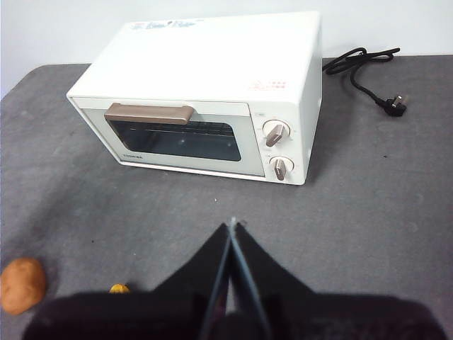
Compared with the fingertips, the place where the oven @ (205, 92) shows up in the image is higher.
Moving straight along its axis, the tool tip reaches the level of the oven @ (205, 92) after 0.313 m.
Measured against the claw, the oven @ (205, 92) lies left.
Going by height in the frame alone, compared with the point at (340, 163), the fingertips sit lower.
